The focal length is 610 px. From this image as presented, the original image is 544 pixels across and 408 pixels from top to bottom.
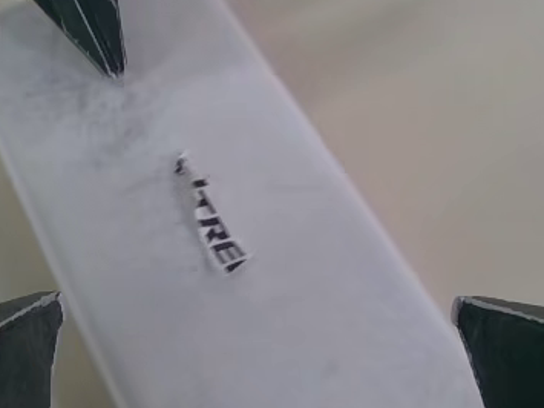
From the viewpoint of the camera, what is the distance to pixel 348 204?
20.1 cm

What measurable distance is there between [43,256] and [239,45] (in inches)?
4.11

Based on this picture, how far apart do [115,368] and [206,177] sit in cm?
6.9

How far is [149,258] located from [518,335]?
0.127m

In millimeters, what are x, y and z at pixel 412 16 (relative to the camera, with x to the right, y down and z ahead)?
(54, -73, 247)

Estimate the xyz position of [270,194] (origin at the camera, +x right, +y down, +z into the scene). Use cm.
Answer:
(-0.1, -0.3, 20.1)

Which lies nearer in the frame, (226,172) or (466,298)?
(466,298)

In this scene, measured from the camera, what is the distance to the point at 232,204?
0.653 ft

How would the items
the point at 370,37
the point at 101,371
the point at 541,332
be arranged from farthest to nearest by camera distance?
the point at 370,37, the point at 101,371, the point at 541,332

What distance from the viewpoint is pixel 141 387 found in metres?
0.170

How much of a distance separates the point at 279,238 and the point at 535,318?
0.118 meters

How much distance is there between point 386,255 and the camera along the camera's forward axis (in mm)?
195

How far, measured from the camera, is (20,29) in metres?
0.222

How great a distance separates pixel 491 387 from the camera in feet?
0.298

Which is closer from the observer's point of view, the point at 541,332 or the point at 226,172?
the point at 541,332

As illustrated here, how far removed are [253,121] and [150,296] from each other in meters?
0.071

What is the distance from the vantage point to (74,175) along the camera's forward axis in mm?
198

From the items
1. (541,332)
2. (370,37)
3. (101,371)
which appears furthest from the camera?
(370,37)

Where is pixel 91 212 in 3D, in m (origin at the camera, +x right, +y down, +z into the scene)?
(-0.059, 0.003, 0.193)

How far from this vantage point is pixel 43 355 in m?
0.088

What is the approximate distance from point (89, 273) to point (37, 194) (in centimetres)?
3.4

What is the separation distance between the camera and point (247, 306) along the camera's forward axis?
0.185 m

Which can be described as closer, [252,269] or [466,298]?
[466,298]
